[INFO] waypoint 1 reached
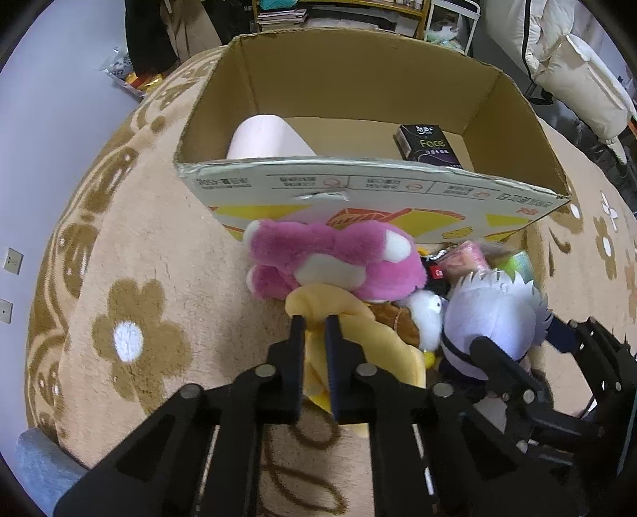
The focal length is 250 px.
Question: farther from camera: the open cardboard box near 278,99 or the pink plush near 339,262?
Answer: The open cardboard box.

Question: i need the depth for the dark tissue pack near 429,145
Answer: 19.4 cm.

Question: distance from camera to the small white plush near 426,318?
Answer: 14.4 cm.

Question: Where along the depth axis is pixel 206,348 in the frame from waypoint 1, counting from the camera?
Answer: 16.9 cm.

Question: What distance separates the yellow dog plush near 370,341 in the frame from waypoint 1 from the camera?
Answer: 12.3 cm.

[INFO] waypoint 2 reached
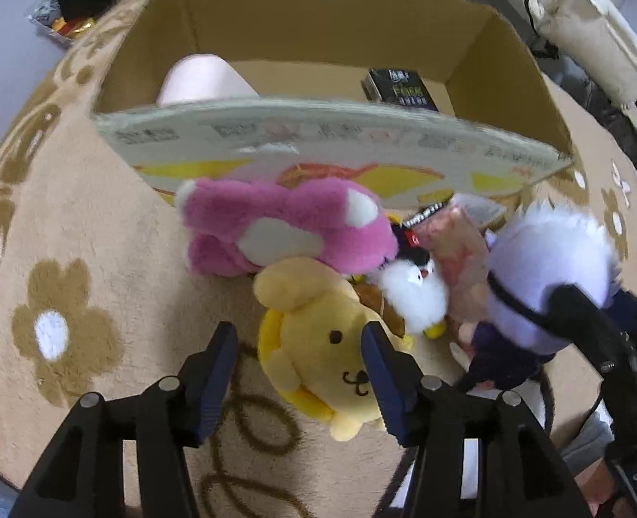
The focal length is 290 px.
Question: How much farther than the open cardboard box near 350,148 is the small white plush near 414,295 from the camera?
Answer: 3.9 cm.

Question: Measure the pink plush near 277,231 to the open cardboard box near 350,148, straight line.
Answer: 5.3 cm.

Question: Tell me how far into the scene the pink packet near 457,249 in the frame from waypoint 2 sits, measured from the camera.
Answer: 17.8 cm.

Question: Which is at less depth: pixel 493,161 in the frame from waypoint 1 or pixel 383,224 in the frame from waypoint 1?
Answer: Pixel 383,224 in the frame from waypoint 1.

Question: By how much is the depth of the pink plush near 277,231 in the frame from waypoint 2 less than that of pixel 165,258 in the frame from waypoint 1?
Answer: 5.5 cm.

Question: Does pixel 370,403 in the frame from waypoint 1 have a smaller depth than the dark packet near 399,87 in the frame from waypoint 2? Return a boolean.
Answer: True

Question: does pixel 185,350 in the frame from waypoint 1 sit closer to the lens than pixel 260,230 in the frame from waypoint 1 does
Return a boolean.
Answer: False

